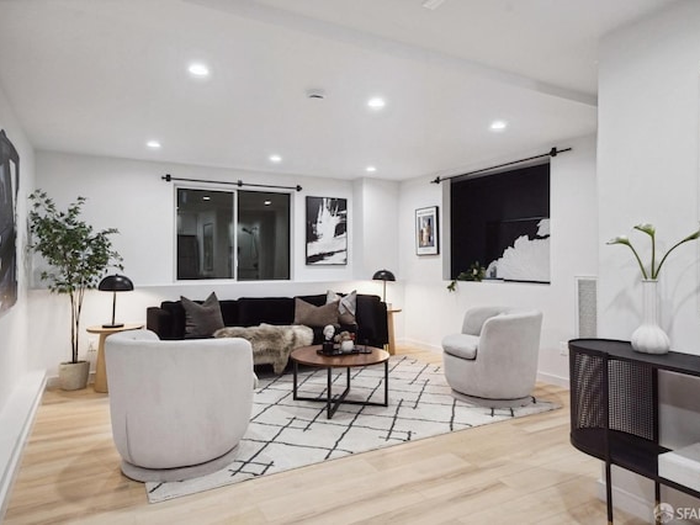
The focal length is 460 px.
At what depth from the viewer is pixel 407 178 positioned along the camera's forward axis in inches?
266

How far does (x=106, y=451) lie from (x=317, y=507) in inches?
64.2

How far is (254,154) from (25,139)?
2204 millimetres

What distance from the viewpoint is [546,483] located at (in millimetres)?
2648

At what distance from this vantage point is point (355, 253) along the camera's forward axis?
22.5ft

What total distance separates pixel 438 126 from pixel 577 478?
2971mm

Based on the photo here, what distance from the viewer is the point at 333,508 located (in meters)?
2.37

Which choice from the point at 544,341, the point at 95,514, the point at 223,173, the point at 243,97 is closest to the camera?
the point at 95,514

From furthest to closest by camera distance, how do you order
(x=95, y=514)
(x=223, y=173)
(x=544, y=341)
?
1. (x=223, y=173)
2. (x=544, y=341)
3. (x=95, y=514)

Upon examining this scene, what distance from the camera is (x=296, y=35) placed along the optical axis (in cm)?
248

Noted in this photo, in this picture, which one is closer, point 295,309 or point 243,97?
point 243,97

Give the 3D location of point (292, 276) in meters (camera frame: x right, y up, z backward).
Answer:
(-0.81, -0.20, -6.48)

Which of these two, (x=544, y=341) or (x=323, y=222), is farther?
(x=323, y=222)

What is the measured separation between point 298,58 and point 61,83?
1704mm

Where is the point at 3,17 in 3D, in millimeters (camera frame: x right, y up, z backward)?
(-1729, 1219, -2263)

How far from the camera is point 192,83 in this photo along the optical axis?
3.14m

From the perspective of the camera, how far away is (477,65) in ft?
9.83

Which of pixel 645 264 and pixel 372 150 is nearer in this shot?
pixel 645 264

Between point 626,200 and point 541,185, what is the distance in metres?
2.95

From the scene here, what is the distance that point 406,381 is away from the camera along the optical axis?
489 centimetres

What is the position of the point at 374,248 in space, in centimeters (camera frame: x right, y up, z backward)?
(35, 21, -681)

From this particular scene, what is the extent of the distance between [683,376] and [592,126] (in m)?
2.75

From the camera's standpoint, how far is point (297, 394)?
14.3 feet
